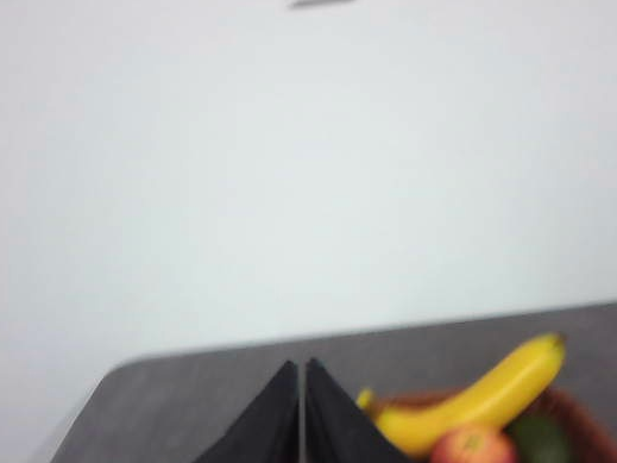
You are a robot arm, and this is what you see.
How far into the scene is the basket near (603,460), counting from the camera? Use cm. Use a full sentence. From the lens, the basket near (603,460) is about 41.6 cm away.
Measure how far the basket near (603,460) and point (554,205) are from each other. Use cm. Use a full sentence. The estimated distance from point (554,205) to the basket near (603,460) is 42.6 cm.
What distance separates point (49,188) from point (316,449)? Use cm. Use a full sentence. The 3D distance between point (49,188) and point (316,449) comes to 72.3 cm.
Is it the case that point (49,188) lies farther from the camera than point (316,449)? Yes
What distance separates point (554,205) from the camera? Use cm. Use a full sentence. Point (554,205) is at a depth of 76.6 cm.
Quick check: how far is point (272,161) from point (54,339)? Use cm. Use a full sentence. distance from point (272,161) to point (54,339) is roughly 39.9 cm
